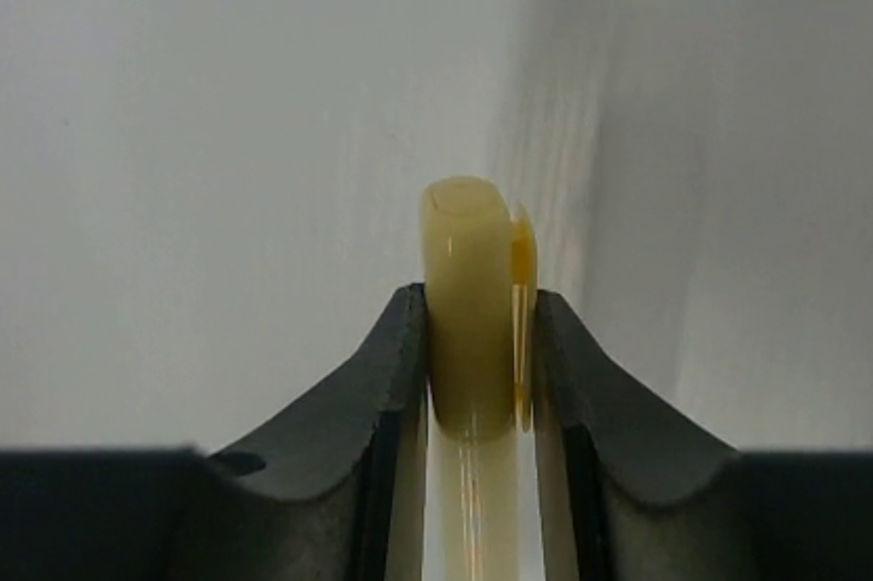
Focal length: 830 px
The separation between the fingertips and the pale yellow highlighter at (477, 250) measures 2cm.
